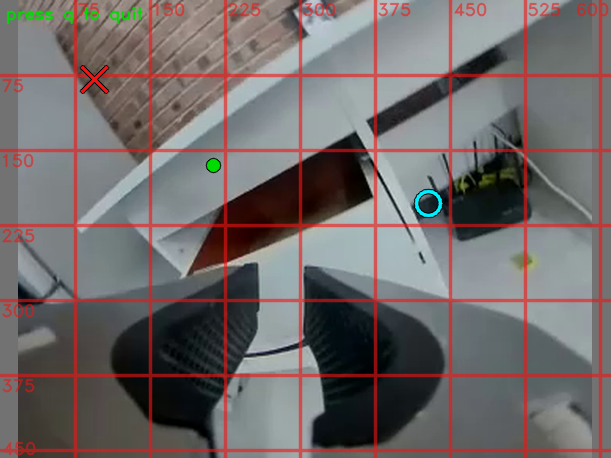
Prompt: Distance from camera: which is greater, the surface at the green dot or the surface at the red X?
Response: The surface at the red X.

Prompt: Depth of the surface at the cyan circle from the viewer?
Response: Roughly 34 inches.

